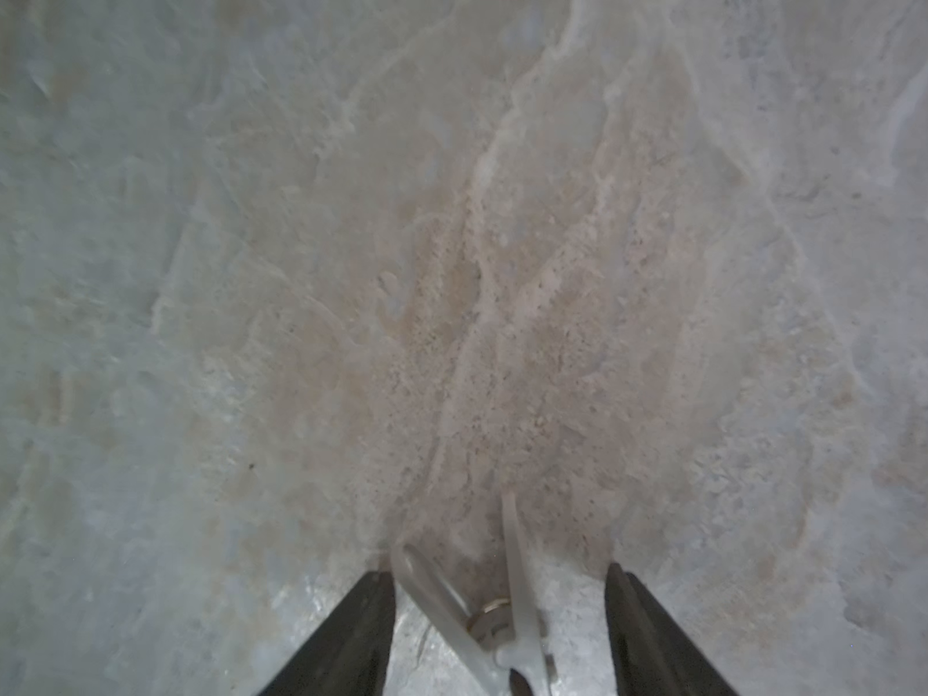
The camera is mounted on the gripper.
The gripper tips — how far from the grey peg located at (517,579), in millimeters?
3 mm in a straight line.
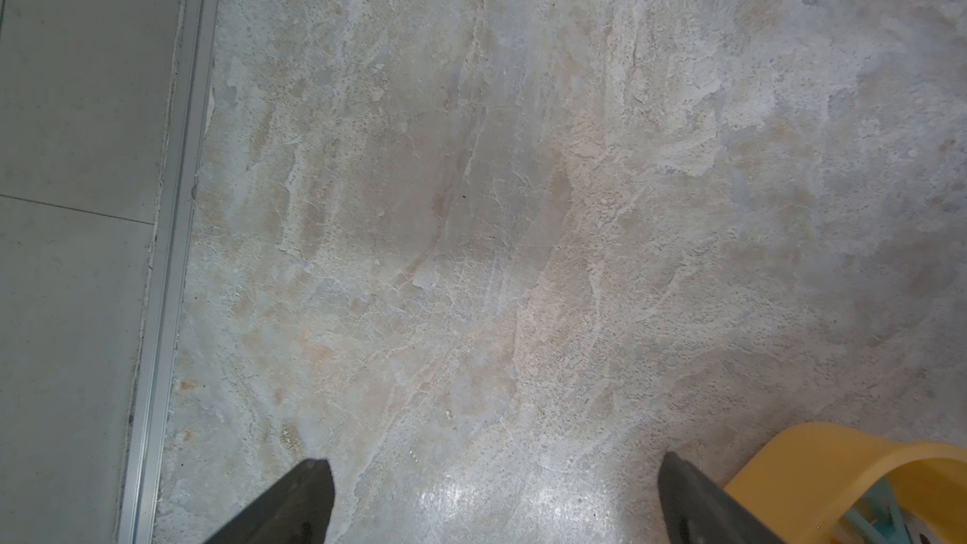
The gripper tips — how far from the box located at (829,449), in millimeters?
182 mm in a straight line.
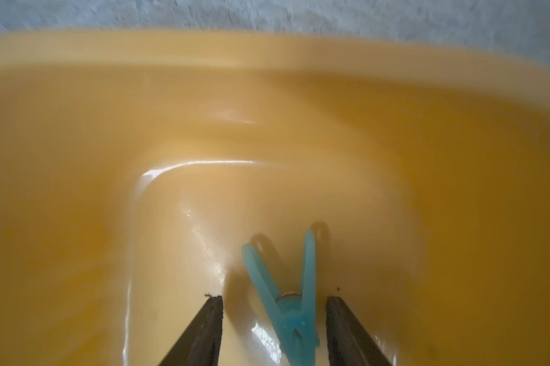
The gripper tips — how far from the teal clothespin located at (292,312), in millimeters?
8 mm in a straight line.
